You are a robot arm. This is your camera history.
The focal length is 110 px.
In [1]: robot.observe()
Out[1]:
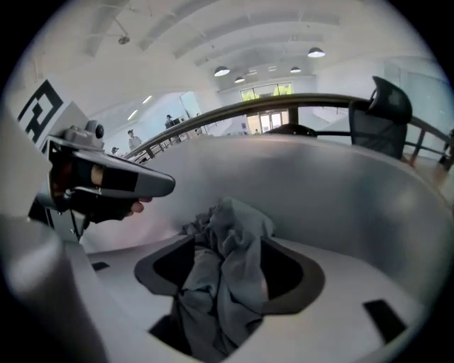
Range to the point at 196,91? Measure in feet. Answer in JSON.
{"value_ft": 12.7}
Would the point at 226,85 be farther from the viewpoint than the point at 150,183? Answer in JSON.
{"value": true}
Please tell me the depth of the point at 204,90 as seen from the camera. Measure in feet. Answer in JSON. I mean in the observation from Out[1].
{"value_ft": 14.3}
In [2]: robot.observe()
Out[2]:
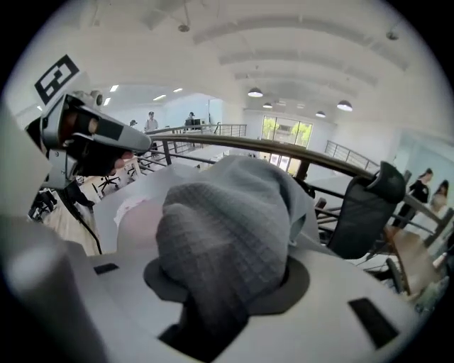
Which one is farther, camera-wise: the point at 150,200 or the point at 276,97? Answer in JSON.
{"value": "point at 276,97"}
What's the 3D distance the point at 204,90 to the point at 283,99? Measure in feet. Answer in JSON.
{"value_ft": 13.5}
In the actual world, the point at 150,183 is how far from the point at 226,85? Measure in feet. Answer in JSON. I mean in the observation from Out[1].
{"value_ft": 23.8}
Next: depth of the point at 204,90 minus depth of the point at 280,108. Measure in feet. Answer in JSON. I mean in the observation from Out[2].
{"value_ft": -6.5}
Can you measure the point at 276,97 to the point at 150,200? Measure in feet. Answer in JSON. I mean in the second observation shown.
{"value_ft": 21.9}
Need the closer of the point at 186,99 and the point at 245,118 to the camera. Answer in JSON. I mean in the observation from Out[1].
{"value": "point at 186,99"}
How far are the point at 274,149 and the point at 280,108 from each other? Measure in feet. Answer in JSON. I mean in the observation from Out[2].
{"value_ft": 20.5}
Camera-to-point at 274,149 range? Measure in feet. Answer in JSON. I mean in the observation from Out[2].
{"value_ft": 2.1}
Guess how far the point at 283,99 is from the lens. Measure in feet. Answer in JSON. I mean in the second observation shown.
{"value_ft": 14.2}
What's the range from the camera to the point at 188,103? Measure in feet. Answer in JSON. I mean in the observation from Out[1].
{"value_ft": 13.6}
